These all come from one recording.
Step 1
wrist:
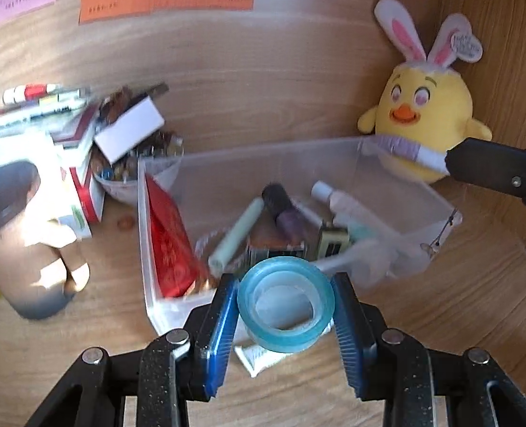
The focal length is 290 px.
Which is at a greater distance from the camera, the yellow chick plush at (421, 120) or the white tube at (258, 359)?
the yellow chick plush
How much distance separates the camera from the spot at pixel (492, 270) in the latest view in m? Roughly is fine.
0.26 meters
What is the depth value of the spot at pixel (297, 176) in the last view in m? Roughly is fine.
0.33 meters
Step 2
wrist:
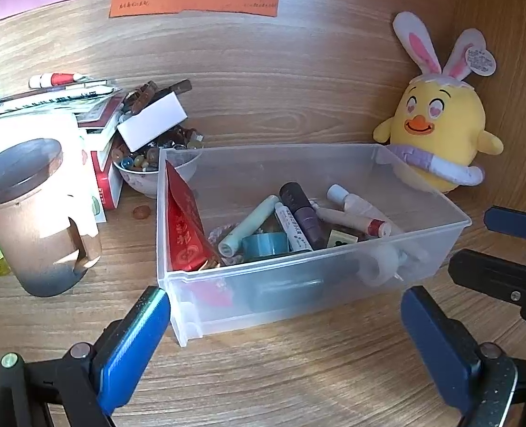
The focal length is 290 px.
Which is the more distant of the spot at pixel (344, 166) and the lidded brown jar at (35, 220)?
the spot at pixel (344, 166)
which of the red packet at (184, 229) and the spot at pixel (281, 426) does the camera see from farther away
the red packet at (184, 229)
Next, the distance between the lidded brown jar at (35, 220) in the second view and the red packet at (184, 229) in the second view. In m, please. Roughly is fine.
0.12 meters
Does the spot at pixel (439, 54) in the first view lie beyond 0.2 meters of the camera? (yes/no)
yes
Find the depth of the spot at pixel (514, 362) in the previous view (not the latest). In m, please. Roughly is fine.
0.17 meters
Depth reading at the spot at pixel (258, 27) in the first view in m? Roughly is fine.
0.31 meters
